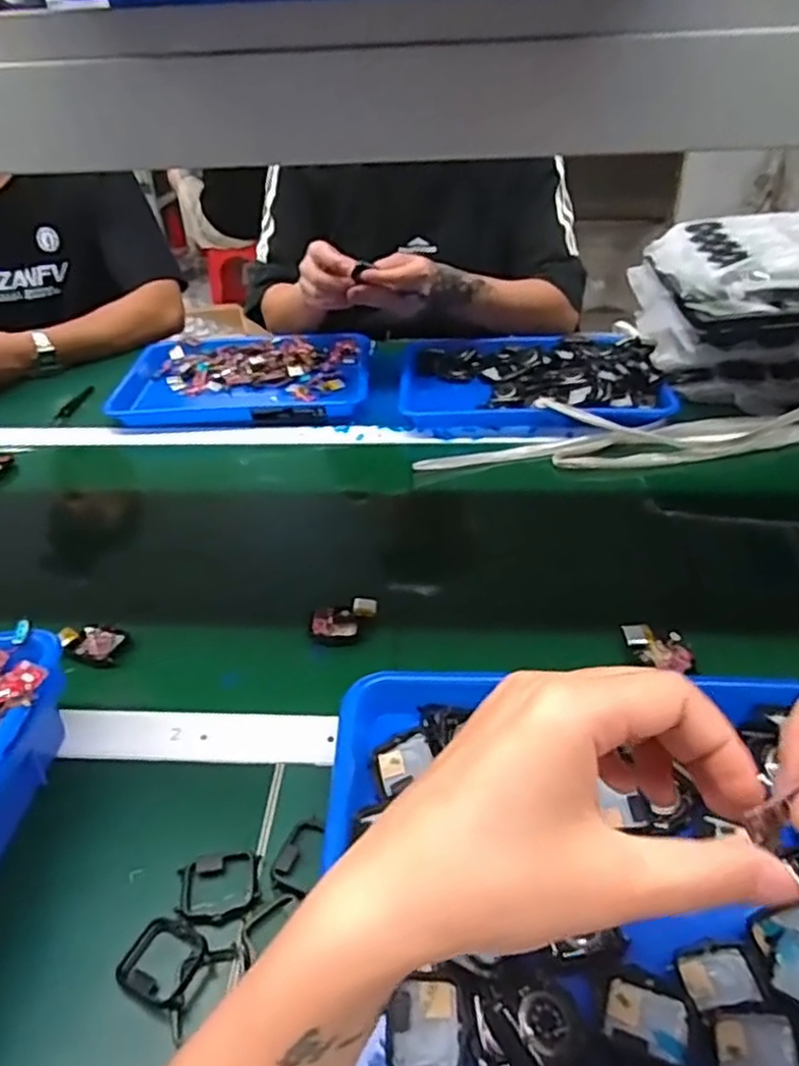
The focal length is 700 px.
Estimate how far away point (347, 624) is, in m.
0.568
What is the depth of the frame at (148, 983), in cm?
37.5
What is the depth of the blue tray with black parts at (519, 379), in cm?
88.2
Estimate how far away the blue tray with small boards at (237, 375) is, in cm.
95.5
